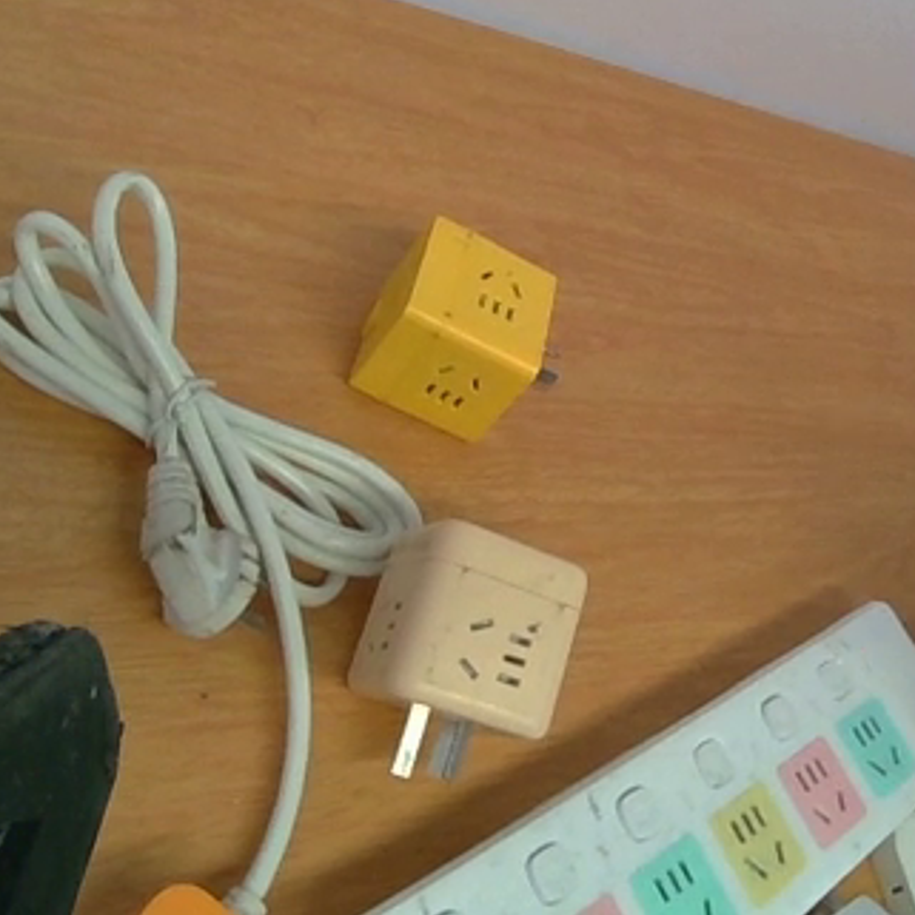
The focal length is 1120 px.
<question>If a robot that mixes up left and right were told to grab the one on the right in this view, which of the white power strip at (x=662, y=873) or the white adapter at (x=471, y=625) would it grab?
1) the white power strip
2) the white adapter</question>
<answer>2</answer>
<question>After a horizontal mirror of the image, is the white power strip at (x=662, y=873) found to the left or right of the white adapter at (x=471, y=625)?
1) right
2) left</question>
<answer>2</answer>
<question>Cutting away the image from the bottom up, is the white adapter at (x=471, y=625) gone before the white power strip at (x=662, y=873)?
1) no
2) yes</question>
<answer>1</answer>
